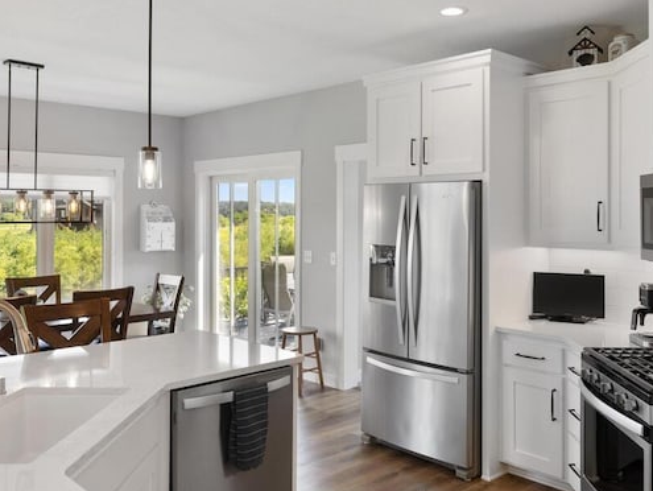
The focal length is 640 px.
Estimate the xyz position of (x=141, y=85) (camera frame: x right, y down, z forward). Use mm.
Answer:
(-1504, -1309, 5284)

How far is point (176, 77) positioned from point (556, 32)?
283cm

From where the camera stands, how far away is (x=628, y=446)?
2.32 m

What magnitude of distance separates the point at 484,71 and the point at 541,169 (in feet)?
2.14

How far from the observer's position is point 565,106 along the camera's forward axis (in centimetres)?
353

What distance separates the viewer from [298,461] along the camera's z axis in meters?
3.83

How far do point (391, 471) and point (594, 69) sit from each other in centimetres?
249

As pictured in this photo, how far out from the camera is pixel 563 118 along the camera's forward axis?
3.54 meters

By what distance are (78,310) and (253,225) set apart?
2.78m

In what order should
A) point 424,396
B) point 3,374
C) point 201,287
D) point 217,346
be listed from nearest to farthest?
point 3,374, point 217,346, point 424,396, point 201,287

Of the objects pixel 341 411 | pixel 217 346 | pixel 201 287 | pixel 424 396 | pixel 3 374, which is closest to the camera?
pixel 3 374

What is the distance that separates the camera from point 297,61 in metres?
4.46

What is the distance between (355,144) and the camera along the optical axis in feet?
16.8

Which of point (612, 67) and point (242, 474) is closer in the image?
point (242, 474)

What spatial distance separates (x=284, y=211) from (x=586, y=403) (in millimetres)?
3691

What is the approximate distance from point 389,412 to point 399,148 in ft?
5.33

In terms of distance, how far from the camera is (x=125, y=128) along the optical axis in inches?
258

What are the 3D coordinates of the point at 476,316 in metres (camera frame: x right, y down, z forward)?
(0.84, 0.39, 3.57)

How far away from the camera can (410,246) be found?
3765mm

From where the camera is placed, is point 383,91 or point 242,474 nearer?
point 242,474

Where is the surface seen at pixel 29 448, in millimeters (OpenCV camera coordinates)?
(-976, 666, 2180)

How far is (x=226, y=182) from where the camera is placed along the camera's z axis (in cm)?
668

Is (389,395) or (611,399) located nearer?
(611,399)
